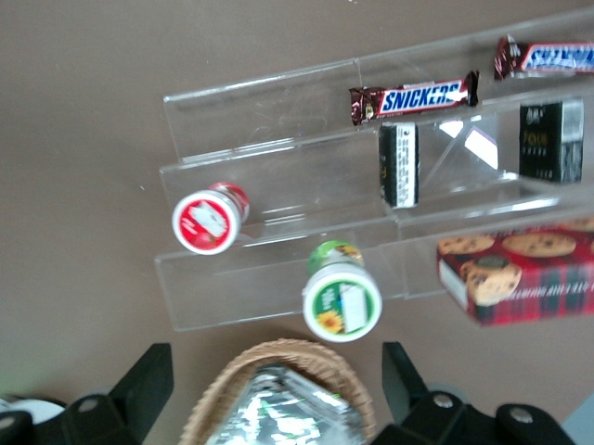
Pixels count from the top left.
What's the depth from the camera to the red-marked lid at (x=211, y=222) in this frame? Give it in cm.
30.4 cm
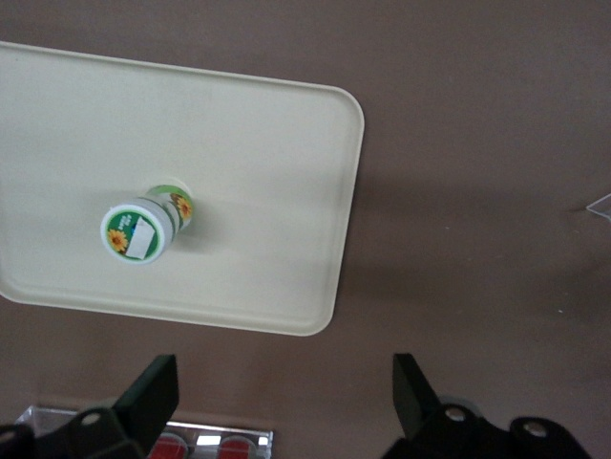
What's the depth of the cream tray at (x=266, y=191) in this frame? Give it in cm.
37.6 cm
